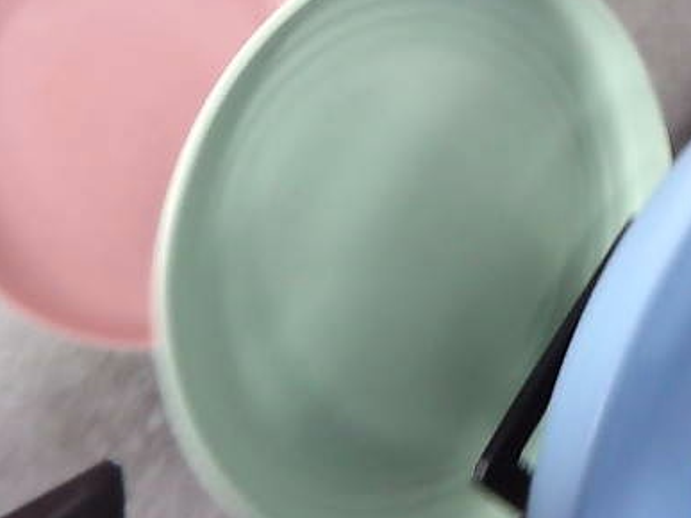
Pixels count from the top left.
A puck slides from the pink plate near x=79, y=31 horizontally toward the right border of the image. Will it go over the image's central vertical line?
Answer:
yes
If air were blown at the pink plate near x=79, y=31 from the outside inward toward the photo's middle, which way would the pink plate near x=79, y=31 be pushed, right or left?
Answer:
right
